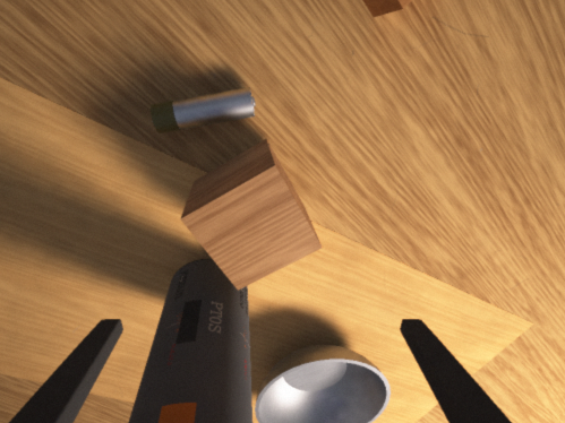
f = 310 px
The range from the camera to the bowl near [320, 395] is 275 mm.
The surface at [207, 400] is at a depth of 117 mm.
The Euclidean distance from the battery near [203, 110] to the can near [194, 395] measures 126 mm.
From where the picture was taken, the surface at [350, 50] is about 162 mm away.
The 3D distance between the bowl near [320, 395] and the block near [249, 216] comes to 217 mm.
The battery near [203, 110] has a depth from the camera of 151 mm.
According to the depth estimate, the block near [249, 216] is 141 mm from the camera.
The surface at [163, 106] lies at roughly 151 mm from the camera.
